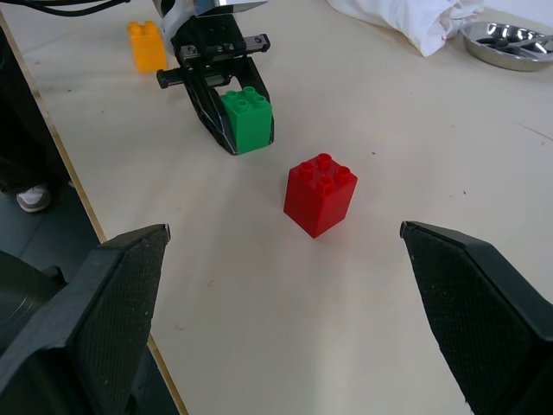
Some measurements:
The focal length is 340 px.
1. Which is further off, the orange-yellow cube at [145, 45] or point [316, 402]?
orange-yellow cube at [145, 45]
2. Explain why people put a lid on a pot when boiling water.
A lid traps heat and steam, so the water boils faster.
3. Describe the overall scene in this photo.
A pale tabletop holds a few brightly coloured toy bricks, with a black robotic gripper at the top reaching around one of them. The dark jaws of the camera's own gripper show at the lower left and right. A shiny metal bowl and some white cloth sit near the top right corner.
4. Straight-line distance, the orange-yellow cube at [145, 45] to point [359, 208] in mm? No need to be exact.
268
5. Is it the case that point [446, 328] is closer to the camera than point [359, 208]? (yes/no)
yes
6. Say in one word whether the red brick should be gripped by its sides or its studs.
Sides
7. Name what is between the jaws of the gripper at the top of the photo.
A green toy brick
